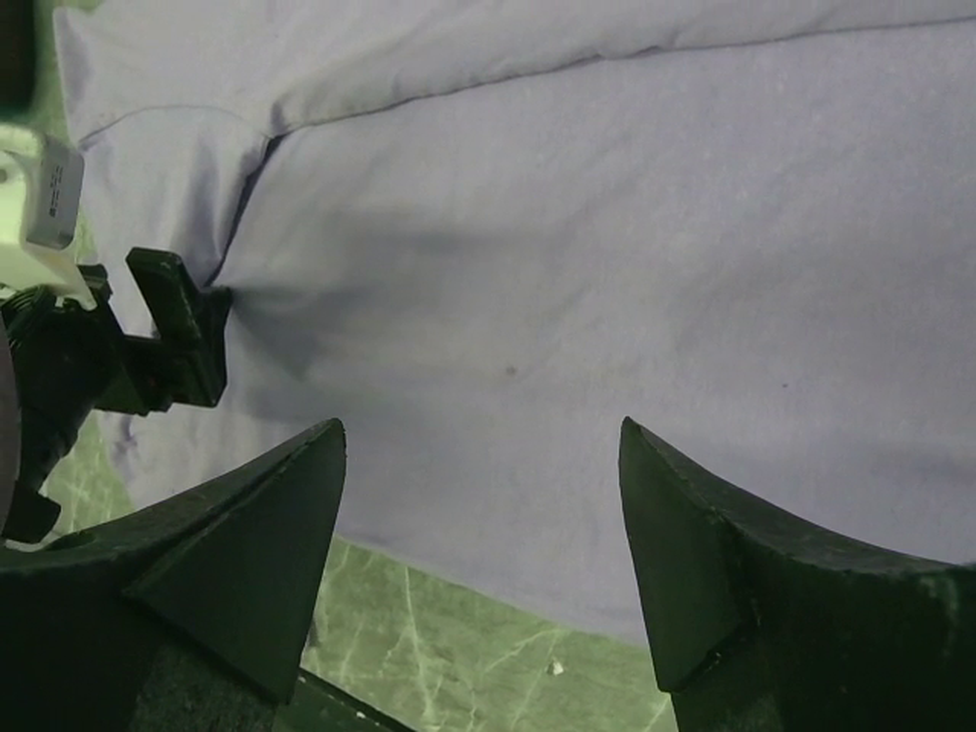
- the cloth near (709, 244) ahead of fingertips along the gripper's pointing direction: 10 centimetres
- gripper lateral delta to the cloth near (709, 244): 8 centimetres right
